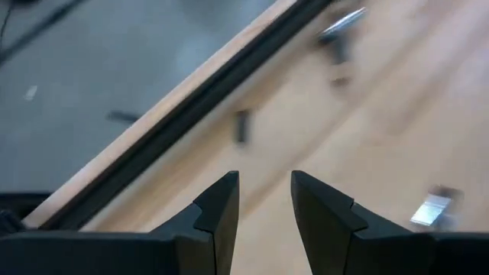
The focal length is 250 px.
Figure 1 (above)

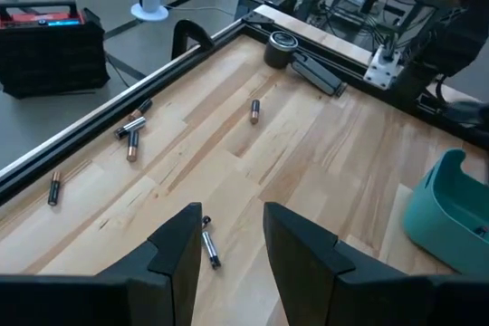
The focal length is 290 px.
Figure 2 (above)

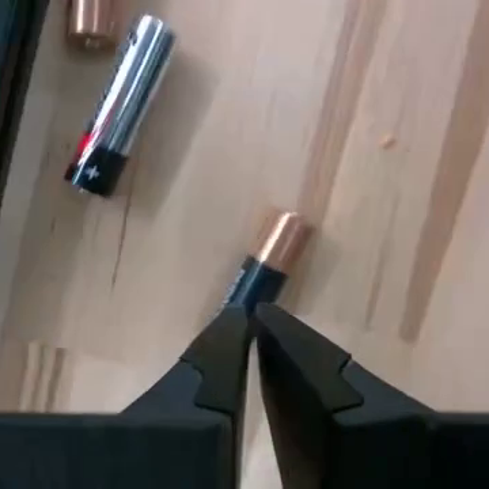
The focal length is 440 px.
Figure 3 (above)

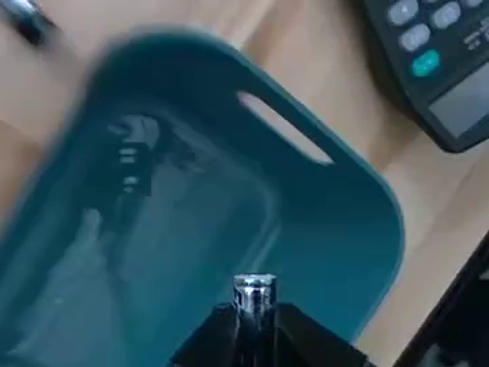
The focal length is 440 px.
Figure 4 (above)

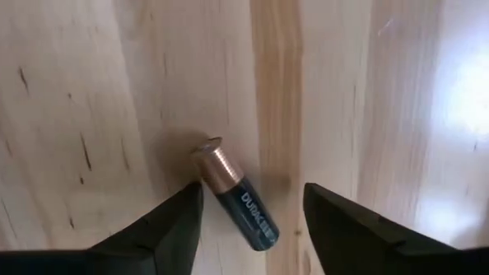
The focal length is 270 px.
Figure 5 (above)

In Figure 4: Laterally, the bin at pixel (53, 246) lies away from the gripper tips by 3.5 inches to the left.
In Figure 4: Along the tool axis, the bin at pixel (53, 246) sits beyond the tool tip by 4.0 inches.
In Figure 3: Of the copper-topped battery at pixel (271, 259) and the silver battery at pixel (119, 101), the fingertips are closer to the copper-topped battery.
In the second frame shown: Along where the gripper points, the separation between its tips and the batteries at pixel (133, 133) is 12.6 inches.
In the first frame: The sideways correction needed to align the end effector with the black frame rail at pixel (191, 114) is 2.5 inches to the left.
